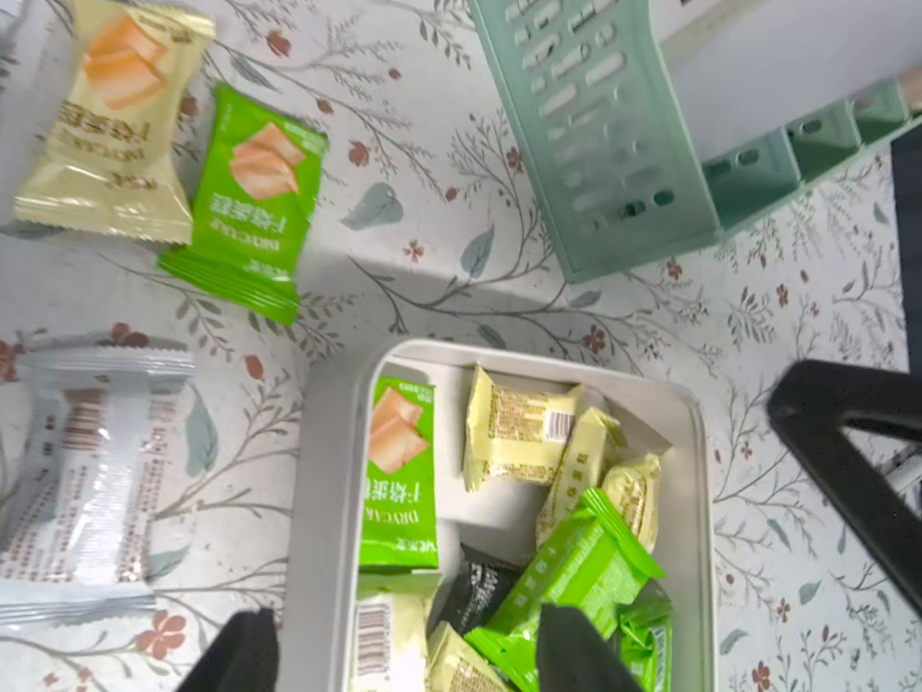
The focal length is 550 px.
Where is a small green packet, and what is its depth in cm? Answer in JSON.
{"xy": [397, 499], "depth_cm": 21.6}
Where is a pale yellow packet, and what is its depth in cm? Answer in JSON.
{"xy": [101, 184], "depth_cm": 18.8}
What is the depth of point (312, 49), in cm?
25.5
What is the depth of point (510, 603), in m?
0.23
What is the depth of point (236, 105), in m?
0.22
